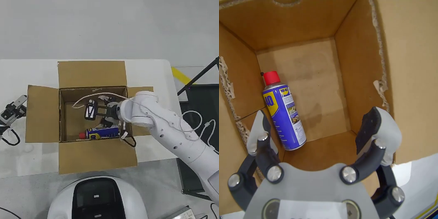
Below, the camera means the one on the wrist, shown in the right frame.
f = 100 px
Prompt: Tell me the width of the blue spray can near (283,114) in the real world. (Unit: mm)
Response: 60 mm.

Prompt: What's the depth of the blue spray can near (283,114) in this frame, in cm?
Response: 22.5 cm.

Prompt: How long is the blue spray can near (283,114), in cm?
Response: 19.4 cm.

